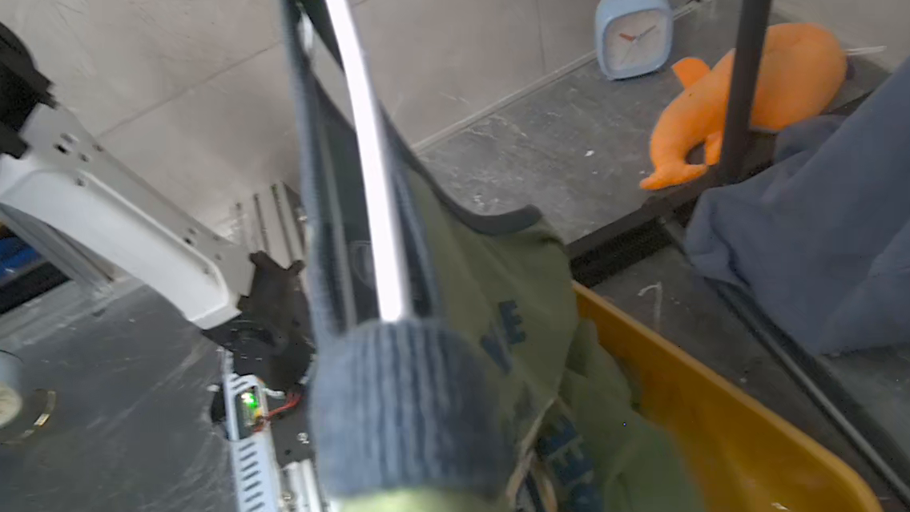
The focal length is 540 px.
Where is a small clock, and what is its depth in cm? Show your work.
Pixel: (630, 10)
Edges: (595, 37), (671, 24)
Size in the image = √((671 - 595)² + (37 - 24)²) = 77 px
Physical size ≈ 9.3 cm
Distance from the camera = focal length · physical size / size in the image = 540 · 9.3 / 77 = 65.2 cm
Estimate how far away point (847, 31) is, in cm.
67.8
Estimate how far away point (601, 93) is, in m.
0.733
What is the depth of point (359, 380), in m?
0.070
